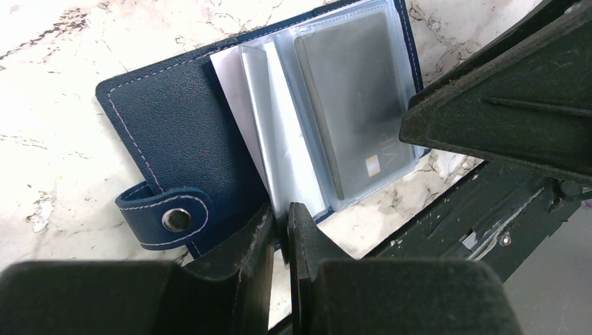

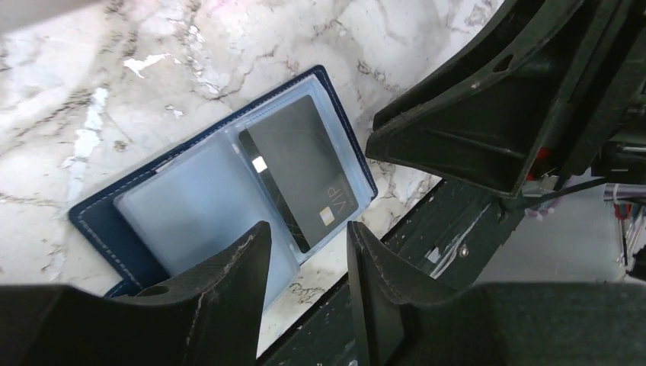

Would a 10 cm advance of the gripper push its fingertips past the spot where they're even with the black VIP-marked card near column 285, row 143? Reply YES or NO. YES.
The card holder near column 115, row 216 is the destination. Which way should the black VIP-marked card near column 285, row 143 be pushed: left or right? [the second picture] Left.
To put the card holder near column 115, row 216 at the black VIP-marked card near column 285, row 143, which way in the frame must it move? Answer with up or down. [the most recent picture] Up.
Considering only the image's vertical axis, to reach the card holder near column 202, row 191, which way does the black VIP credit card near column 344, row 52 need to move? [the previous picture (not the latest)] Down.
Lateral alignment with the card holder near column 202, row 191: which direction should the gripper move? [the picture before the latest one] Left.
